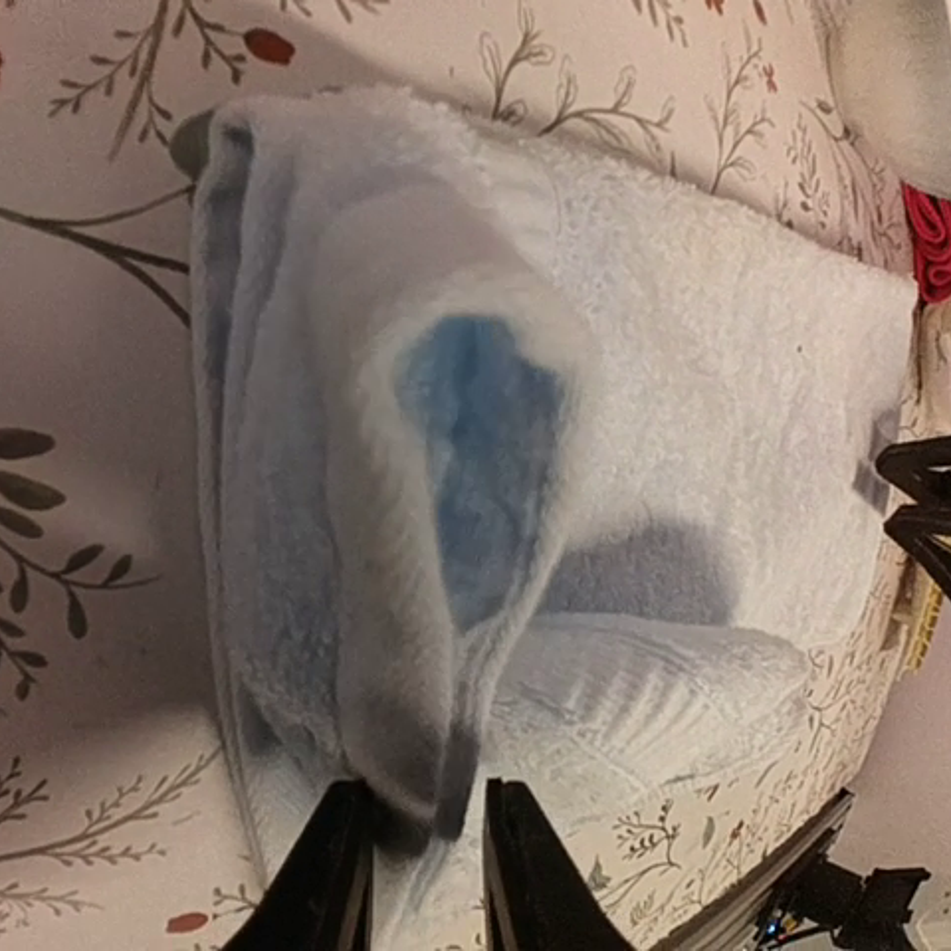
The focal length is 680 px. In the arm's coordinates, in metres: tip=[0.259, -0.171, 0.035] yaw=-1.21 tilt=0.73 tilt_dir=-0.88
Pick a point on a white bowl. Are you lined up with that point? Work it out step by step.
White bowl: pixel (902, 54)
Going straight down, the gripper lands at: (429, 808)
Gap right in the picture ~ 0.234 m
Gap up in the picture ~ 0.189 m
Picture right, in the arm's axes = (cos(yaw), sin(yaw)) = (cos(-1.21), sin(-1.21)) = (0.353, -0.936)
Picture up, in the arm's axes = (-sin(yaw), cos(yaw)) = (0.936, 0.353)
Move = gap right * picture right + gap up * picture up = 0.234 * (0.353, -0.936) + 0.189 * (0.936, 0.353) = (0.260, -0.152) m
Target = tip + move = (0.259, -0.171) + (0.260, -0.152) = (0.519, -0.323) m
Distance to move = sqrt(0.260**2 + (-0.152)**2) = 0.301 m
Lined up (within 0.02 m)? 0.301 >= 0.02, so no
